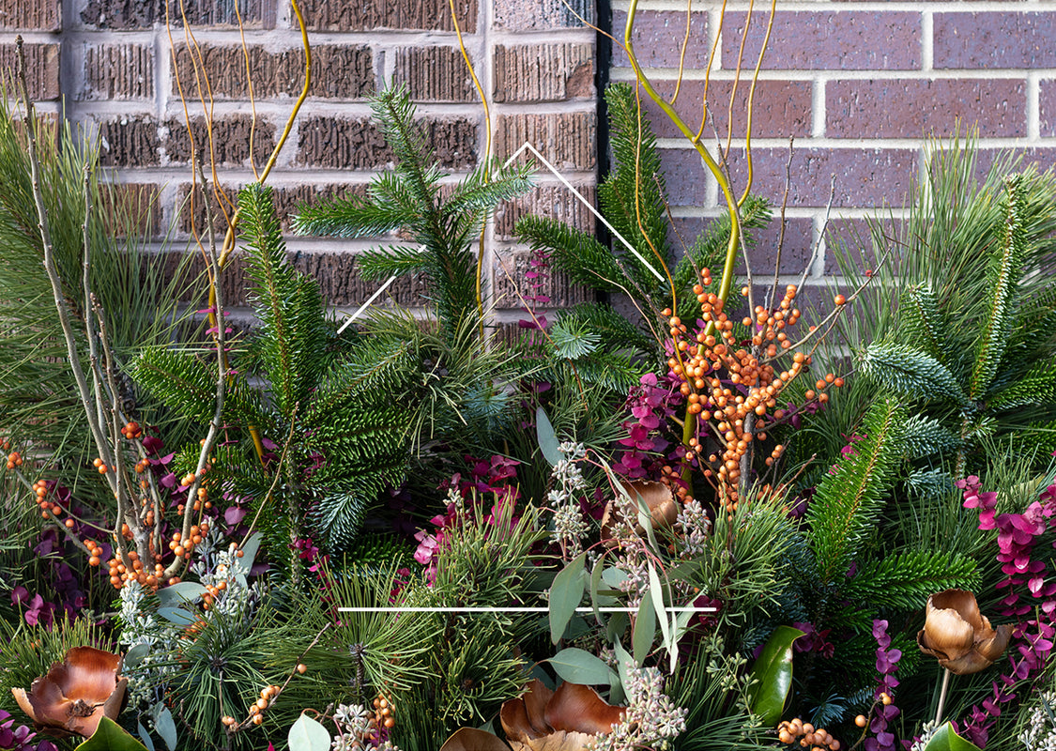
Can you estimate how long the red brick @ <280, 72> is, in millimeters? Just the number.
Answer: 204
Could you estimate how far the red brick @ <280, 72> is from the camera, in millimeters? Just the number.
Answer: 1016
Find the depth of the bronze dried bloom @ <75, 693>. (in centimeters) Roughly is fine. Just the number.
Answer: 67
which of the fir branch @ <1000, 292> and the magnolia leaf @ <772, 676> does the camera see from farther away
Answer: fir branch
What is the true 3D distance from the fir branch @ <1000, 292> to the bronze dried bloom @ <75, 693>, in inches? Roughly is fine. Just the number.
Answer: 30
